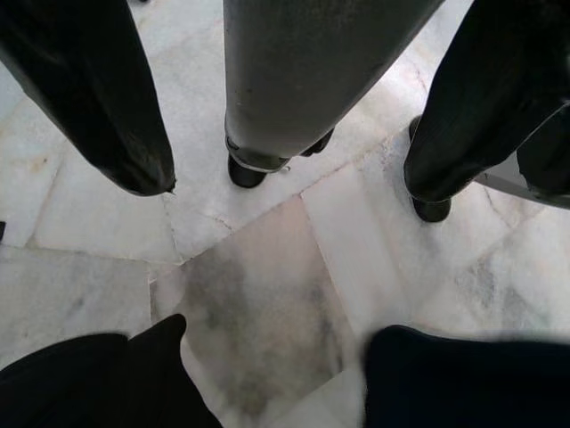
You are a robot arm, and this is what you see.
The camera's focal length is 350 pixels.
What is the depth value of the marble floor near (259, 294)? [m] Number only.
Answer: 0.619
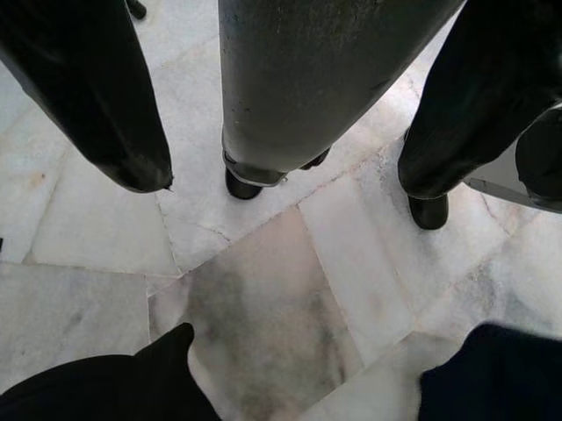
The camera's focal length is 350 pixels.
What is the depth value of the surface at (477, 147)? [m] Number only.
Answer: 0.074
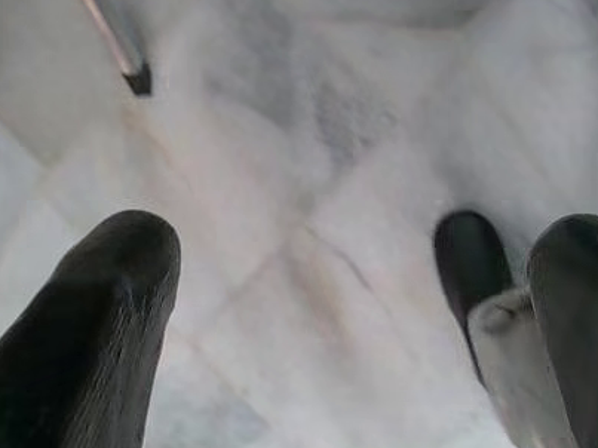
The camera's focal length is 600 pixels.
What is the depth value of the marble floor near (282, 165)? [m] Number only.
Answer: 0.645
